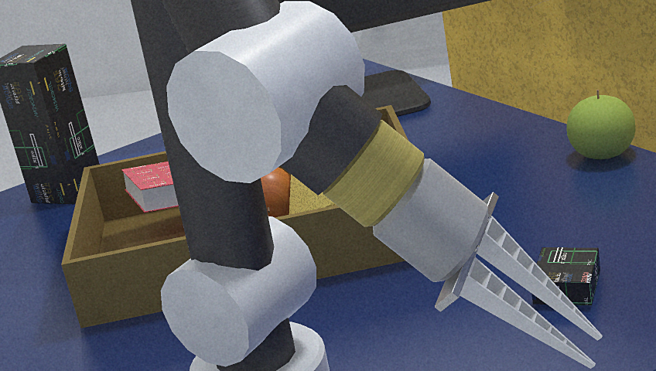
camera to the spot at x=231, y=290 longer than camera to the box at pixel x=46, y=121?
A. No B. Yes
A. No

At what distance from the camera does the spot at x=188, y=141 appear?
A. 3.533 meters B. 1.639 meters C. 0.760 meters D. 0.353 meters
C. 0.760 meters

Tell me how far it is between the spot at x=90, y=176 and the box at pixel x=46, y=121.
A. 0.030 meters B. 0.230 meters C. 0.116 meters D. 0.059 meters
C. 0.116 meters

